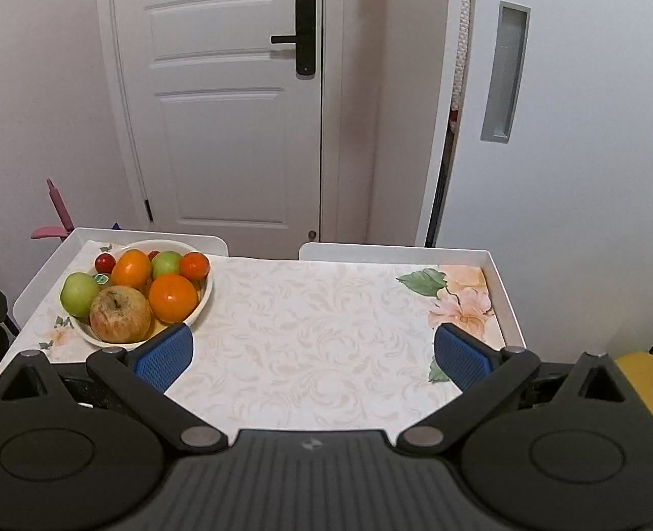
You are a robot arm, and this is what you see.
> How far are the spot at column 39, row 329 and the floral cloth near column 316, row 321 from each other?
Around 37.3 cm, point to point.
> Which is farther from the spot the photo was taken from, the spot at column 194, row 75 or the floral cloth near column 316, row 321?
The spot at column 194, row 75.
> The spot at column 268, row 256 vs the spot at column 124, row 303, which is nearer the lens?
It looks like the spot at column 124, row 303 is nearer.
